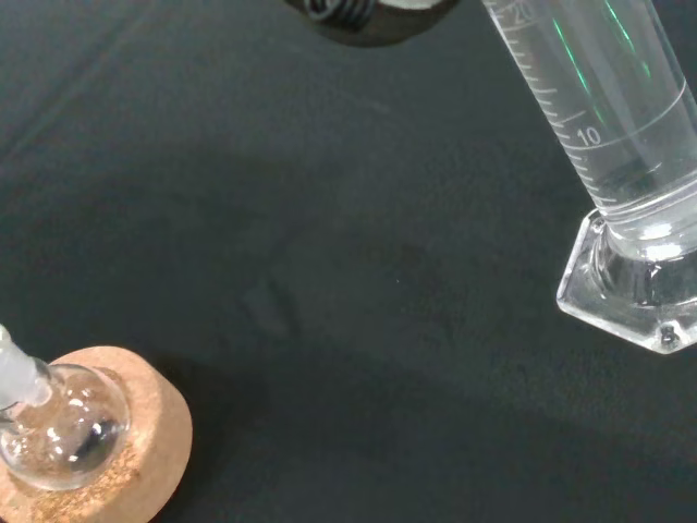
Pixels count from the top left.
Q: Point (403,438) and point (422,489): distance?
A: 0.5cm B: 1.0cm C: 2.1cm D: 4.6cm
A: C
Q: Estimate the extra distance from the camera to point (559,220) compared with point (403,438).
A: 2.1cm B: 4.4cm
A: B
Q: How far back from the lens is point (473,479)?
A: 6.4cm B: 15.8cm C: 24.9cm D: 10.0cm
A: C
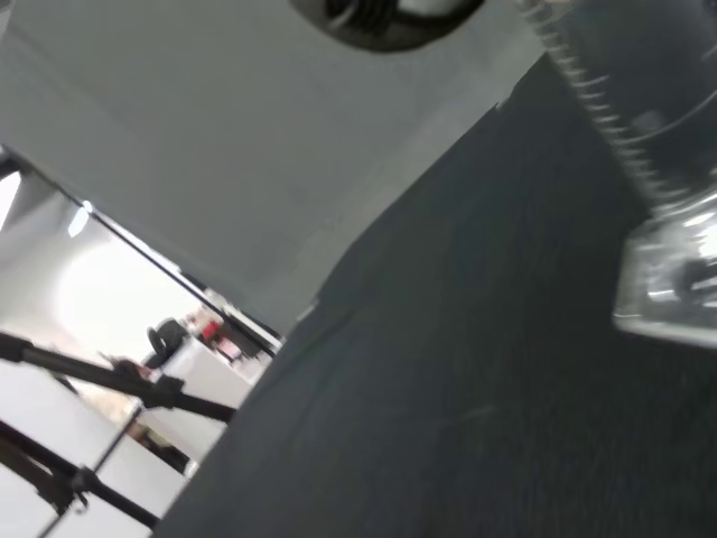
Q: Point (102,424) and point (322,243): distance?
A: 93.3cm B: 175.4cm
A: A
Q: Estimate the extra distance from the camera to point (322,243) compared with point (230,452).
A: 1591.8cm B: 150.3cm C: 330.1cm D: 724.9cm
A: B
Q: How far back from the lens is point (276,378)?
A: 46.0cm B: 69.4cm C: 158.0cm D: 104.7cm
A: B
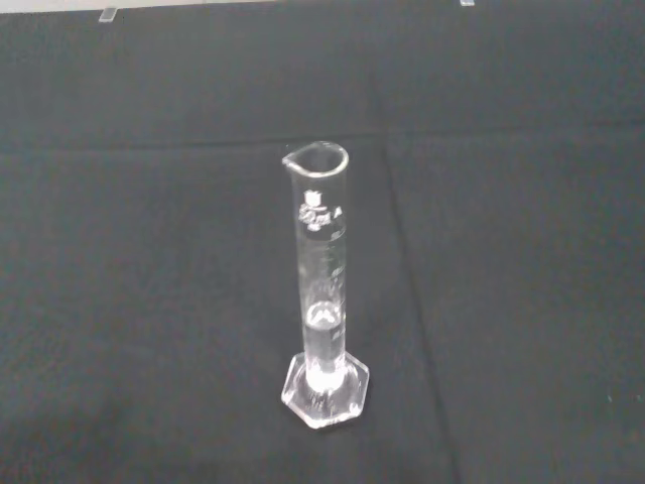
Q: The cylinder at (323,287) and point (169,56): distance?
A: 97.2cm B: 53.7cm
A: B
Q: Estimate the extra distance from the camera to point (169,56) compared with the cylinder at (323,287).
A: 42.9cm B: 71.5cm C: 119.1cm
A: A
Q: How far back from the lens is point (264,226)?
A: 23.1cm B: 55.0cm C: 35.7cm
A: B
